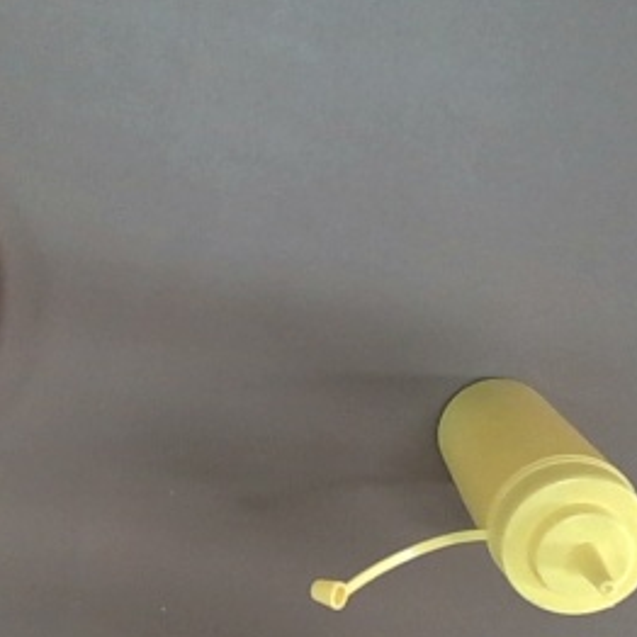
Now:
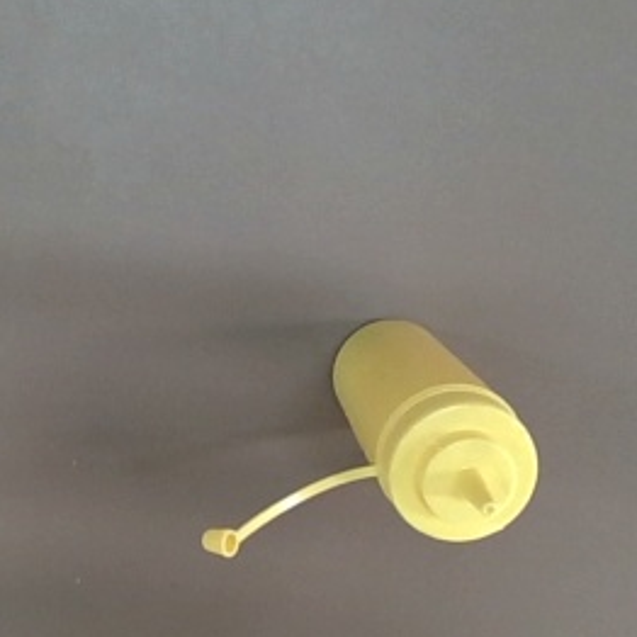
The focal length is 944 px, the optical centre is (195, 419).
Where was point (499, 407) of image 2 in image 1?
[620, 482]
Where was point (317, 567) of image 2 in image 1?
[404, 619]
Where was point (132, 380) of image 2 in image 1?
[237, 417]
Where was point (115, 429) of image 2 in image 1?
[216, 463]
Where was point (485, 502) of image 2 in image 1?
[601, 578]
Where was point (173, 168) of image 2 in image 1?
[299, 213]
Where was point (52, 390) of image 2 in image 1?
[157, 419]
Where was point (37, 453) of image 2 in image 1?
[137, 480]
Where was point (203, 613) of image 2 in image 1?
out of view
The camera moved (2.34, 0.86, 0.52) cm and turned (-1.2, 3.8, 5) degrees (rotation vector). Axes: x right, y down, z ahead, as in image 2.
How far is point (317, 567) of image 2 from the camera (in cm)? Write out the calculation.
Same point in image 1: (404, 619)
Lens distortion: small
Corrected for the turn = (404, 619) rotated by (1.2, -3.8, -5) degrees = (354, 580)
Disparity in x = 354 - 317 = 37 px
Pixels from centre = 354 - 195 = 159 px
Depth = (focal length * move right - pixels from centre * move ahead) / disparity = (944 * 2.34 - 159 * 0.52) / 37 = (2208.96 - 82.68) / 37 = 2126.28 / 37 = 57.5 cm
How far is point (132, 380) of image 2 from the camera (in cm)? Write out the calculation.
Same point in image 1: (237, 417)
Lens distortion: small
Corrected for the turn = (237, 417) rotated by (1.2, -3.8, -5) degrees = (173, 396)
Disparity in x = 173 - 132 = 41 px
Pixels from centre = 173 - 195 = -22 px
Depth = (focal length * move right - pixels from centre * move ahead) / disparity = (944 * 2.34 - (-22) * 0.52) / 41 = (2208.96 - (-11.44)) / 41 = 2220.4 / 41 = 54.2 cm
